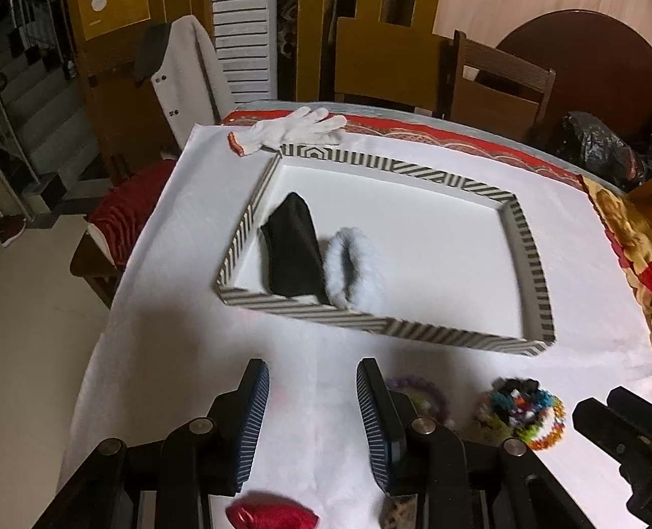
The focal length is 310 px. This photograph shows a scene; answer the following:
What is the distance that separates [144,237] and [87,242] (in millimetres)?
629

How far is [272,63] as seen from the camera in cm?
92.8

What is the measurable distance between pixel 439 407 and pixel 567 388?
0.570 feet

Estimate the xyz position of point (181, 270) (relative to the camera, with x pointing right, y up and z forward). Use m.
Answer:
(-0.151, -0.004, 0.301)

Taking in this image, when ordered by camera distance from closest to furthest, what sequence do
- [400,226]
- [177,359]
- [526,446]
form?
[526,446], [177,359], [400,226]

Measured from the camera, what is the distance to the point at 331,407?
0.23m

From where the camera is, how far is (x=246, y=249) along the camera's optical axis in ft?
1.02

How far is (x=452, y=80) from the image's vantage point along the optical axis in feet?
2.50

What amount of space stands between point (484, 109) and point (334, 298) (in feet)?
2.98

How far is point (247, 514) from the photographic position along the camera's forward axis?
165mm

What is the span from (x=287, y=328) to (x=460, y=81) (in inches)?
34.84

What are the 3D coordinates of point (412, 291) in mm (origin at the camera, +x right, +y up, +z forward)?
(87, -26, 305)

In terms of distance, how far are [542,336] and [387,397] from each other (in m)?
0.27

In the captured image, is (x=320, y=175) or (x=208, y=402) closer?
(x=208, y=402)

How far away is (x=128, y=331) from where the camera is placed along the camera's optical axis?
255 millimetres

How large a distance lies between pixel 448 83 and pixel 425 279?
790 mm

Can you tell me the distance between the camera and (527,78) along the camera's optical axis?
0.70 meters

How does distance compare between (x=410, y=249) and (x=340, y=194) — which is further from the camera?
(x=340, y=194)

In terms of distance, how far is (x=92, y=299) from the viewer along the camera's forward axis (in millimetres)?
1059

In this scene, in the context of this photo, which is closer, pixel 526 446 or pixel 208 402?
pixel 526 446

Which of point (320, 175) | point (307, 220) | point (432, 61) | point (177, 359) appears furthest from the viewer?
point (432, 61)

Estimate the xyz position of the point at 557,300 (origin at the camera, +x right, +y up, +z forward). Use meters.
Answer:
(0.298, -0.040, 0.316)

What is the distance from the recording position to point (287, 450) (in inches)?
8.21
